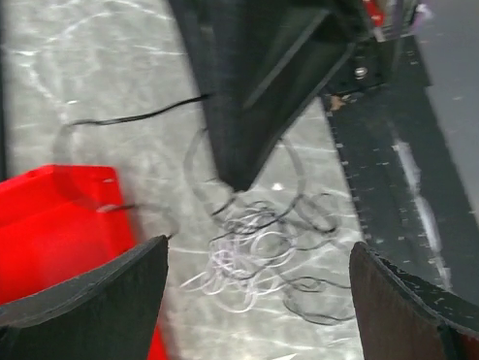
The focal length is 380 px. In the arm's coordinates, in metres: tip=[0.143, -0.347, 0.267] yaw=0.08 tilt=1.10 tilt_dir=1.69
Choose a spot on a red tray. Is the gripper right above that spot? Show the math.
Red tray: at (32, 240)
Spot straight below the gripper: (284, 274)
Error right in the image ≈ -0.276 m
Error up in the image ≈ 0.032 m
Image right, in the arm's axes = (cos(yaw), sin(yaw)) = (cos(0.08), sin(0.08)) = (0.997, 0.080)
Image up, in the arm's axes = (-sin(yaw), cos(yaw)) = (-0.080, 0.997)
Move = error right × image right + error up × image up = -0.276 × (0.997, 0.080) + 0.032 × (-0.080, 0.997) = (-0.278, 0.010) m
New position = tip + move = (0.143, -0.347) + (-0.278, 0.010) = (-0.135, -0.337) m
Distance to move = √((-0.278)² + 0.010²) = 0.278 m
Lined up (within 0.02 m)? 0.278 ≥ 0.02, so no
